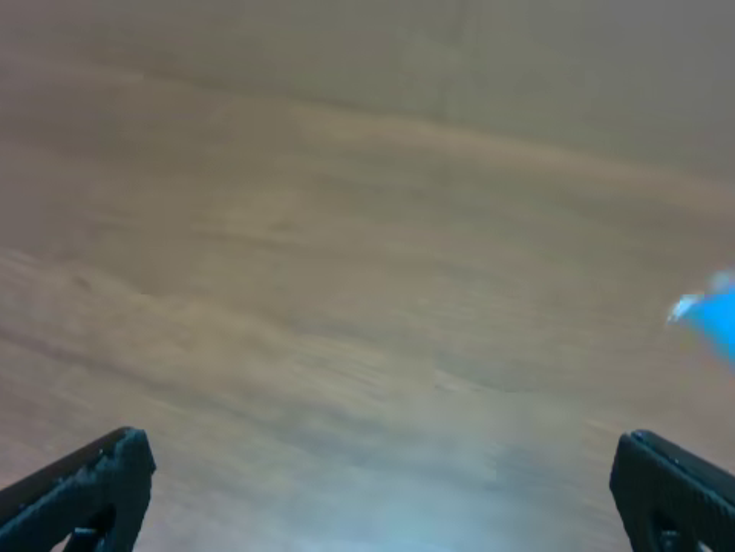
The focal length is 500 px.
Input: For this image, determine the depth of pixel (x=359, y=310). Answer in cm.
Output: 41.6 cm
Input: For this image, determine the depth of pixel (x=9, y=232). Answer in cm.
Output: 48.1 cm
Input: For this image, determine the depth of pixel (x=40, y=500). Answer in cm.
Output: 6.7 cm
